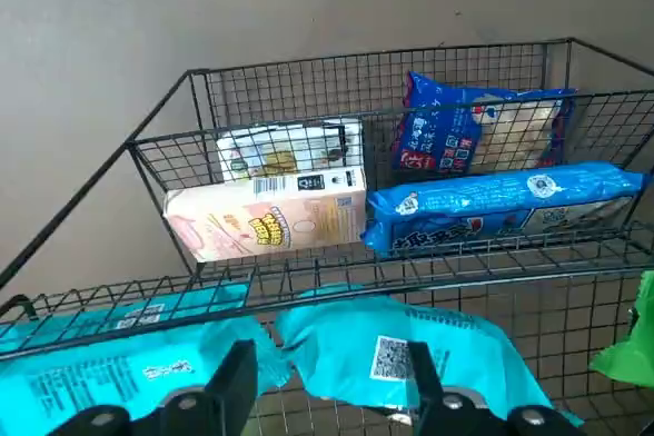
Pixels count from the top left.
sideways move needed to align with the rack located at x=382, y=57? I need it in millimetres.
36 millimetres right, approximately.
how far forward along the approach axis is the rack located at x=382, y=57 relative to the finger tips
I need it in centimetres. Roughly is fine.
Roughly 36 centimetres ahead of the tips.
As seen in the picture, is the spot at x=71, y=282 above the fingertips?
Yes.
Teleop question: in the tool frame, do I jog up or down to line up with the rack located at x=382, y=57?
Move the gripper up.
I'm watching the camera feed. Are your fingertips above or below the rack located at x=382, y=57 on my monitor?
The fingertips appear below the rack located at x=382, y=57 in the photo.
